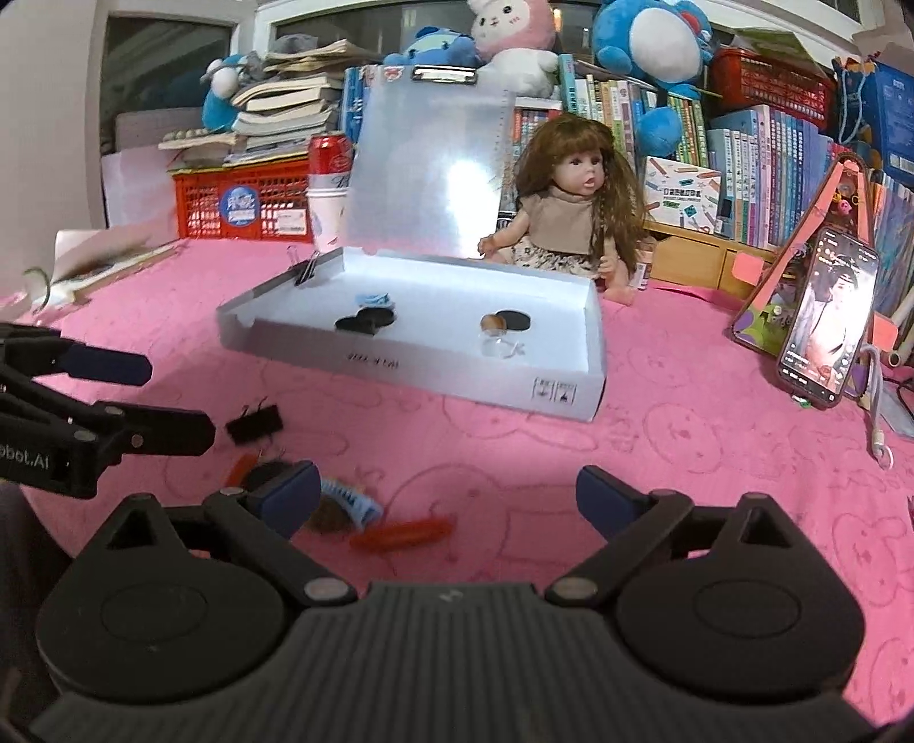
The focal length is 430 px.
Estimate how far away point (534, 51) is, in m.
0.547
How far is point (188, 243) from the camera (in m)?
0.681
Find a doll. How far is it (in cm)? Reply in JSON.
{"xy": [578, 220], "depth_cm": 50.3}
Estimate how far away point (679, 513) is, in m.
0.076
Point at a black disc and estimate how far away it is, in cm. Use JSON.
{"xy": [379, 315], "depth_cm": 37.5}
